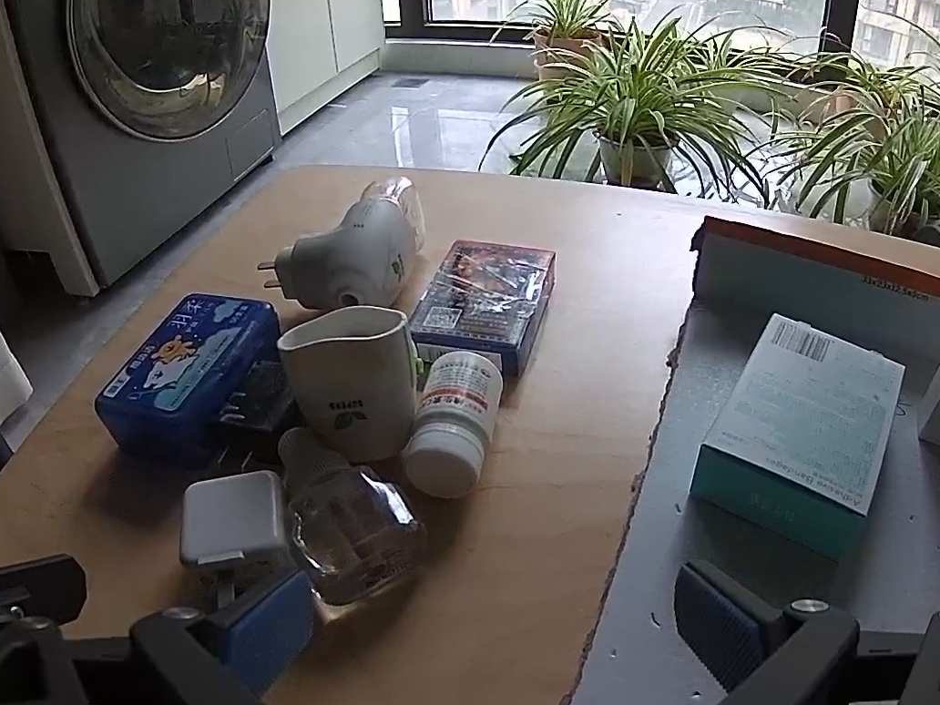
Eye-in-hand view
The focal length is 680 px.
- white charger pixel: column 234, row 516
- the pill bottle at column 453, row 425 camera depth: 26.3cm.
